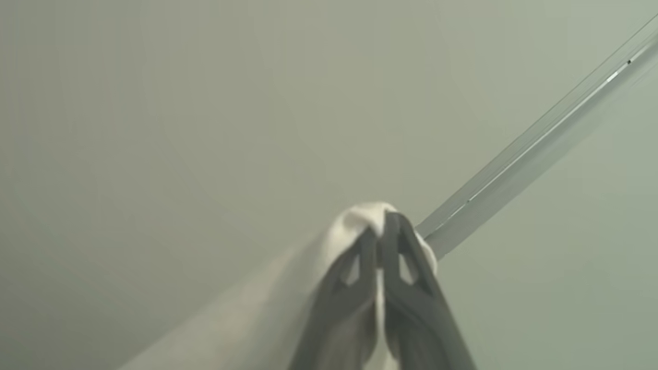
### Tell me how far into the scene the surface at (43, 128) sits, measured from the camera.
The camera is 51.3 centimetres from the surface at (43, 128).

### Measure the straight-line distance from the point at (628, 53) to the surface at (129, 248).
Roughly 67.6 centimetres in a straight line.

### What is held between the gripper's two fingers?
a white cloth

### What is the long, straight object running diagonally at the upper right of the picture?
a metal rail or strip

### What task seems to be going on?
wiping a surface or handling fabric

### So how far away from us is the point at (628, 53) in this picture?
53.9 centimetres.

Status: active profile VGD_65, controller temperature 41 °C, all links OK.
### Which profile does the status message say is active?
VGD_65

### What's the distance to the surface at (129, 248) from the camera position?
It's about 58.7 centimetres away.

